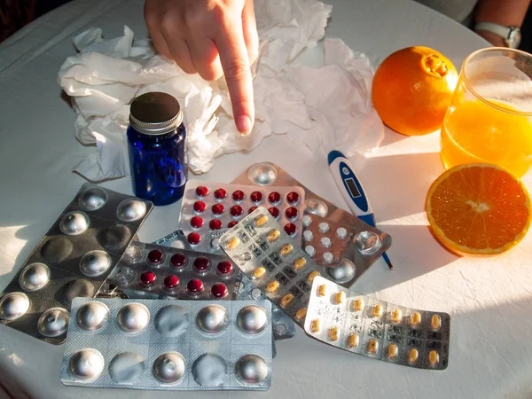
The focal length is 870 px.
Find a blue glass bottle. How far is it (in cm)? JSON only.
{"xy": [157, 148], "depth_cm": 61.2}
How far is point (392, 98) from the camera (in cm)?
68.4
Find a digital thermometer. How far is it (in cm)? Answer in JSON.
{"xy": [352, 191], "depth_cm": 65.9}
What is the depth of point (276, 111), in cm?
70.3
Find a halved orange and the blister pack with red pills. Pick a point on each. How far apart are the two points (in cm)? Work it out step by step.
Halved orange: pixel (478, 209), depth ≈ 62.7 cm
Blister pack with red pills: pixel (175, 273), depth ≈ 59.6 cm
Gap in the image plane ≈ 21.9 cm
Depth gap = 62.7 - 59.6 = 3.1 cm
Total distance = sqrt(gap in the image plane^2 + depth gap^2) = sqrt(21.9^2 + 3.1^2) = 22.1 cm
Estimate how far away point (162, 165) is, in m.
0.629
